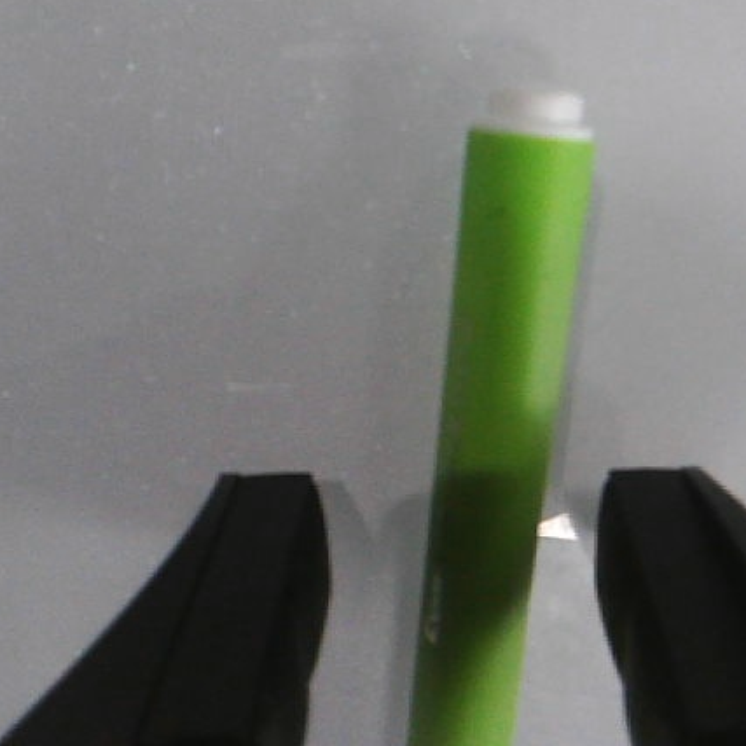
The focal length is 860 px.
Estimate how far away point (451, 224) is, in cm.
11.4
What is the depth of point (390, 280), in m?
0.12
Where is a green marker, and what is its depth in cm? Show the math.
Pixel: (526, 179)
Edges: (442, 414), (555, 425)
Apparent size = sqrt((555 - 442)^2 + (425 - 414)^2) = 114 px
Real size: about 1.4 cm
Distance from the camera = focal length * real size / apparent size = 860 * 1.4 / 114 = 10.6 cm
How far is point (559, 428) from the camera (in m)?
0.12
